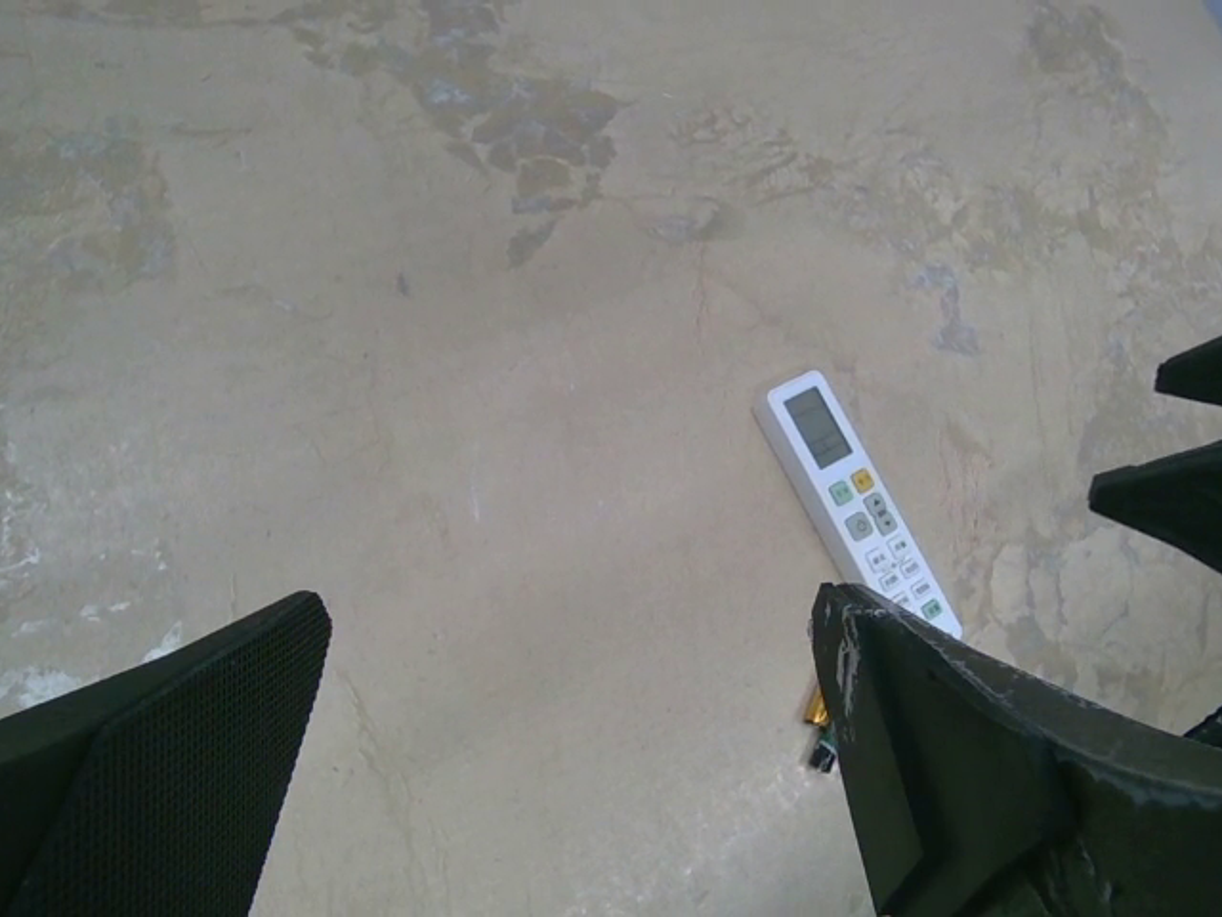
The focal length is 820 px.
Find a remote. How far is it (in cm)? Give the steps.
Position in the image: (850, 505)
Edge pixels: (821, 537), (892, 497)
Apparent span = √((892 - 821)² + (537 - 497)²) = 81 px
Real span ≈ 4.1 cm
Distance from the camera = focal length · real span / apparent span = 820 · 4.1 / 81 = 41.5 cm
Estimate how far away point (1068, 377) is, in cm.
47.7
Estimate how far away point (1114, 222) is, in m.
0.519
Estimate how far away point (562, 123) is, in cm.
42.6
